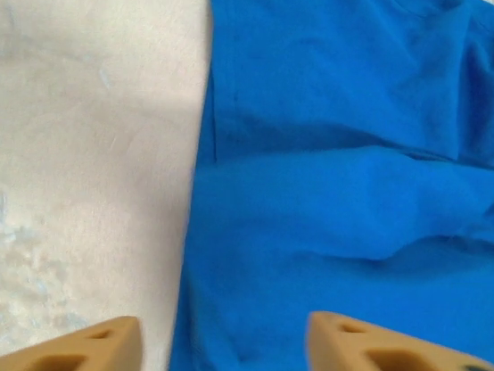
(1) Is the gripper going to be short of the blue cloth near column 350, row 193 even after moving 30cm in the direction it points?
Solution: No.
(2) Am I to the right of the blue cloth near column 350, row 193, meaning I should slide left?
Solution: No.
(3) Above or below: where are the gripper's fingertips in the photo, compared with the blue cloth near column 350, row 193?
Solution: Below.
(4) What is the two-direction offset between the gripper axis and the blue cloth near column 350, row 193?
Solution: Right 8.5cm, then down 2.4cm.
